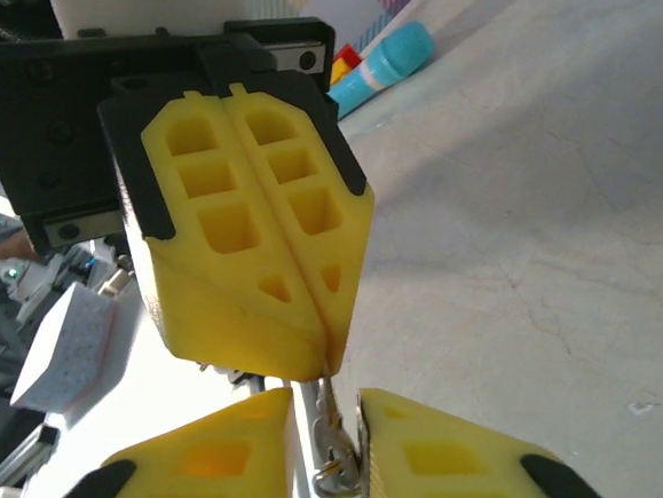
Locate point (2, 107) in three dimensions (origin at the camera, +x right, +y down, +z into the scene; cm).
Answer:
(-7.5, -3.2, 9.9)

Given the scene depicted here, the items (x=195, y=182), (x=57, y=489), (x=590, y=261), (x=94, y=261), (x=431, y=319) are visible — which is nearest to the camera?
(x=195, y=182)

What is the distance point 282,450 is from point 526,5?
43.9 centimetres

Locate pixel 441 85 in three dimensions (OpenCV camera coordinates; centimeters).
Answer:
(10.3, -15.4, 42.2)

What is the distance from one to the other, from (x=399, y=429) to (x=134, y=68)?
0.101 meters

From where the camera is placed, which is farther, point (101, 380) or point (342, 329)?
point (101, 380)

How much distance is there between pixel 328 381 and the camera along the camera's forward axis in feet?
0.298

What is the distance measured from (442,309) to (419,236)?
0.069m

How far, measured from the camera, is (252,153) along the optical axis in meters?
0.097

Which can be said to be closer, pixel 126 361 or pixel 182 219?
pixel 182 219

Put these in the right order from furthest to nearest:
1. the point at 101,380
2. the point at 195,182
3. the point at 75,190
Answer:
the point at 101,380 → the point at 75,190 → the point at 195,182

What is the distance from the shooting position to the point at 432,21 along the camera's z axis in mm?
491

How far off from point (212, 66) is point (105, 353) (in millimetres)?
719

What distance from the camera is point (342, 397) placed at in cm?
32.1

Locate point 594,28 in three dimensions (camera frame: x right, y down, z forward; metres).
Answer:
(0.188, -0.158, 0.322)

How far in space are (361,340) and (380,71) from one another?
27.6 centimetres

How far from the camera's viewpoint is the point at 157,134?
0.302 feet

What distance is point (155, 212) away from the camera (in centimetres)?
8.3

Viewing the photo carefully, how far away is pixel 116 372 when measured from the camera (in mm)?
642

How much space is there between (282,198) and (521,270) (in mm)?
218

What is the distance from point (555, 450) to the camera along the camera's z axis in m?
0.214

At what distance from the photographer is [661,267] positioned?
220mm

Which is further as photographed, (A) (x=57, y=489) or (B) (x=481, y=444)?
(A) (x=57, y=489)
